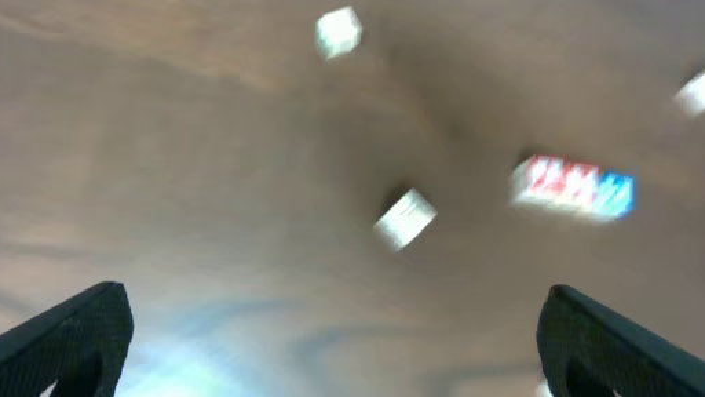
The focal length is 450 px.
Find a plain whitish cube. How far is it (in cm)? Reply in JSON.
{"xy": [338, 26], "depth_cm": 42.5}
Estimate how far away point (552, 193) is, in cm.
39.1
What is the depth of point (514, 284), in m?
0.39
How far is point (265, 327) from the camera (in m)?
0.36
